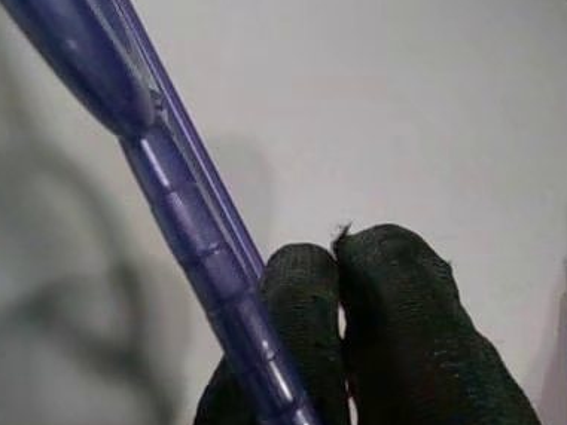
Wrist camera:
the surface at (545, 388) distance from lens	21 centimeters.
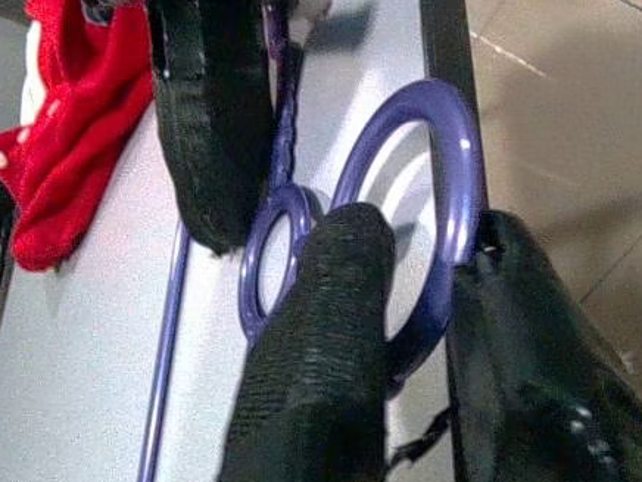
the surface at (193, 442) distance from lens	20 centimeters.
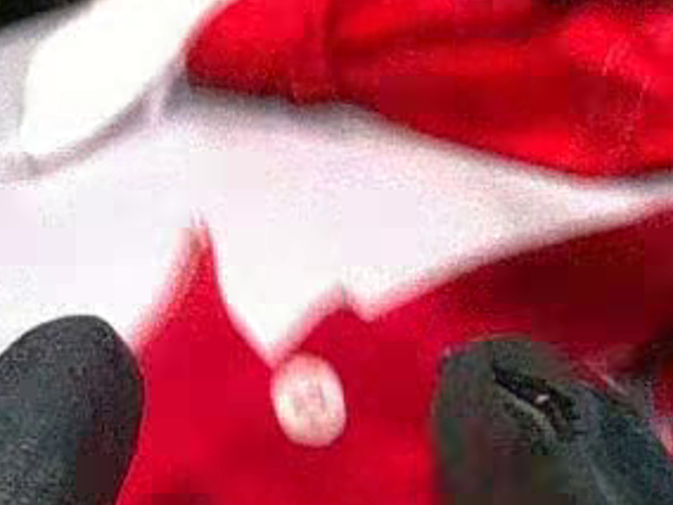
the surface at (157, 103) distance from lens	48 centimeters.
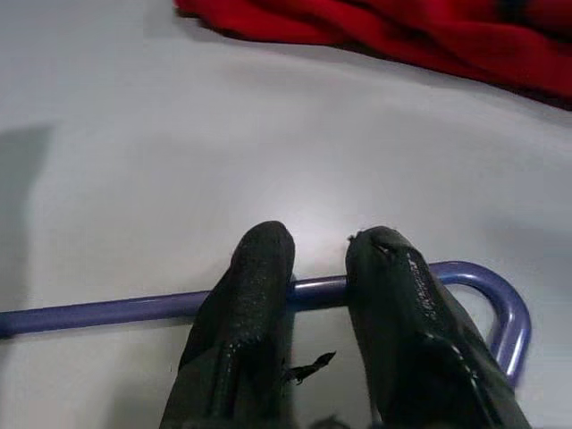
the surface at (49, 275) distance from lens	12 centimeters.
